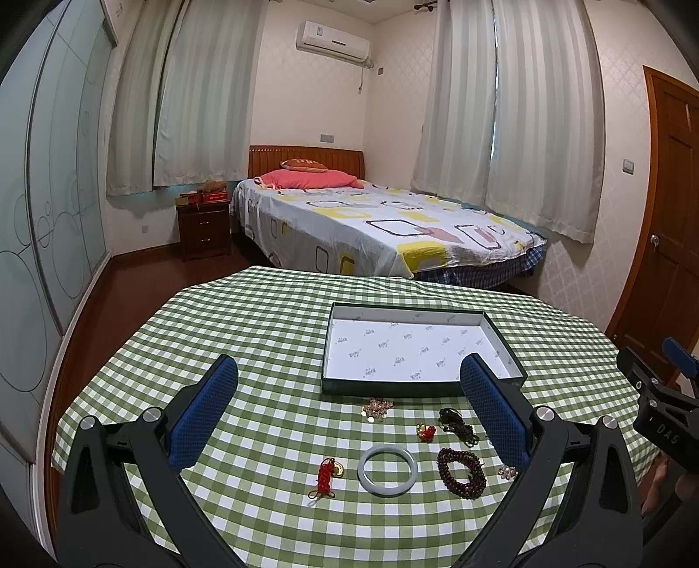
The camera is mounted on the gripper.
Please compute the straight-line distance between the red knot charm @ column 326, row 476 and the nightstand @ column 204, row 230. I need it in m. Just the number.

2.19

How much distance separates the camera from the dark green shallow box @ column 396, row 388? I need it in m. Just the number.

0.35

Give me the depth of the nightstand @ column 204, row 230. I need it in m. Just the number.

1.97

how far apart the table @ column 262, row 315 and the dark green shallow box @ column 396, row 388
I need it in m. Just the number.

0.31

